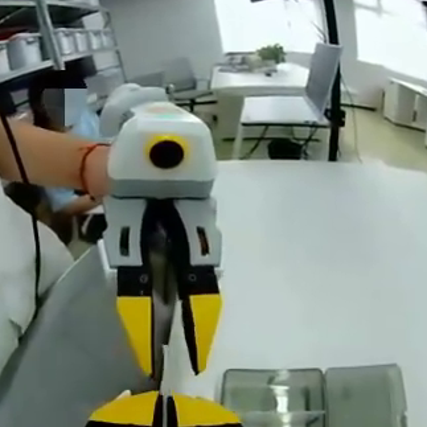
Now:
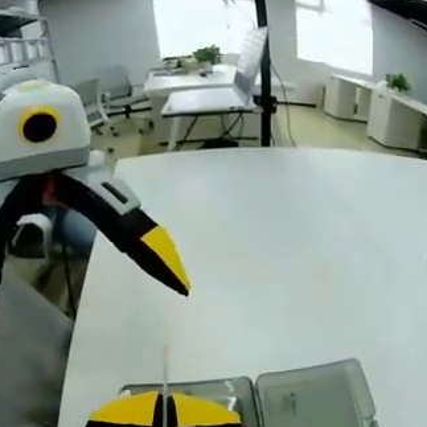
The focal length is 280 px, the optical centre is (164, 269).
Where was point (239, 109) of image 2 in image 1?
[314, 123]
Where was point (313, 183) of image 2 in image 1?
[377, 203]
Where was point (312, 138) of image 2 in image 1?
[372, 145]
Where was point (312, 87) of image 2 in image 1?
[372, 91]
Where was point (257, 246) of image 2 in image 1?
[327, 260]
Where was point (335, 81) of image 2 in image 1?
[394, 85]
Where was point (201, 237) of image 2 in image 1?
[281, 247]
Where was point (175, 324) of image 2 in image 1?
[259, 322]
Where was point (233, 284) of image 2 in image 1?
[307, 292]
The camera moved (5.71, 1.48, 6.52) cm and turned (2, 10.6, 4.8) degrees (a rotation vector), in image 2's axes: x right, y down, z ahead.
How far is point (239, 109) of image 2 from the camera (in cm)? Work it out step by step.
In image 1: (314, 123)
Lens distortion: too large to triangulate
Estimated depth ~ 65.5 cm
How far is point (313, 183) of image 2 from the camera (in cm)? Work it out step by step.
In image 1: (377, 203)
Lens distortion: too large to triangulate
Estimated depth ~ 53.1 cm
